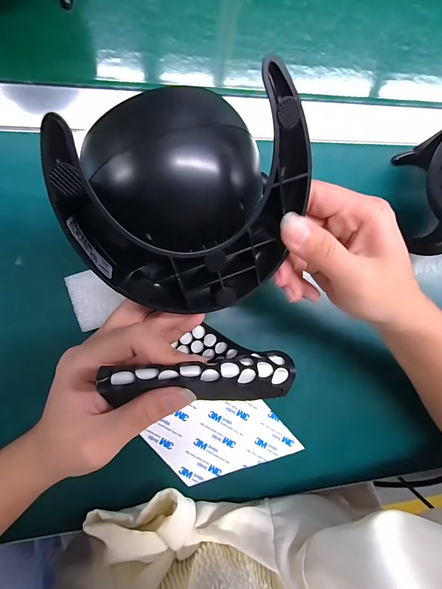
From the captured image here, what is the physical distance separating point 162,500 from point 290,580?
0.340 feet

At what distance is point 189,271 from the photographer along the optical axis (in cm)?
14.2

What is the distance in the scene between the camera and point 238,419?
256mm

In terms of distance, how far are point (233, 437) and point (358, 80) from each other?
0.389 m

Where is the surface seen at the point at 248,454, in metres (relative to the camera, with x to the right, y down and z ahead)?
(0.025, 0.150, 0.256)

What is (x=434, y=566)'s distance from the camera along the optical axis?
16.0cm

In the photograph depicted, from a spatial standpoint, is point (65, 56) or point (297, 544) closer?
point (297, 544)

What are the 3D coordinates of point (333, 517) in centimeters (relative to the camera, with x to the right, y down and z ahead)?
(9.6, 19.1, 23.5)

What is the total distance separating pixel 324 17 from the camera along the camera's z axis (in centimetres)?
29.1

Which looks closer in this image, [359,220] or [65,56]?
[359,220]

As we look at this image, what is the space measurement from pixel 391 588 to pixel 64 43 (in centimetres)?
50.9

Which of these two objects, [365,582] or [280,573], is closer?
[365,582]

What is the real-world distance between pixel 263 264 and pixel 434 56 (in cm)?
36.3

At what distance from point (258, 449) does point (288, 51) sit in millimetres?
398

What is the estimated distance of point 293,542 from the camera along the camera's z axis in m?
0.203

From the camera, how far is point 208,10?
273 millimetres

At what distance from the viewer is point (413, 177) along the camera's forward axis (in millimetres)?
288

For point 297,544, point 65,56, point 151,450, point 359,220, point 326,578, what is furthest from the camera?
point 65,56

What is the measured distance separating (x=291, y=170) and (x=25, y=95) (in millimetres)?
355

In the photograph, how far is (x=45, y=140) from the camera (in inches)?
3.89

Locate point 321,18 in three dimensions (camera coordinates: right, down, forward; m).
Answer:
(0.107, -0.293, 0.291)

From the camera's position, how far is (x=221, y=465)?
25.2 centimetres

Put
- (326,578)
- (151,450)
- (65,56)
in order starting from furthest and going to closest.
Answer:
(65,56), (151,450), (326,578)
